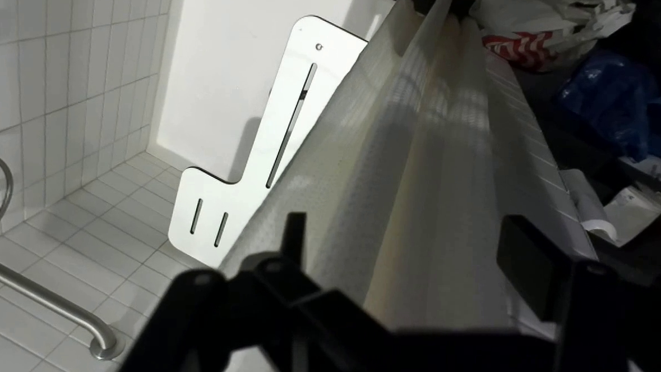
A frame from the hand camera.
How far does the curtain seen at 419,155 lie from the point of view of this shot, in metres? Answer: The curtain seen at 419,155 sits about 0.360 m away.
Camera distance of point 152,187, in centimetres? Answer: 159.2 cm or so.
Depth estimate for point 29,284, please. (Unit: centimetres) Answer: Roughly 107.5 cm.
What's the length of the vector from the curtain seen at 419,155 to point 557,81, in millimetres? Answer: It's about 1163 mm.
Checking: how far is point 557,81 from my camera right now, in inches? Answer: Approximately 50.7 in.
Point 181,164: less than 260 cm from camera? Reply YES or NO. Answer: YES
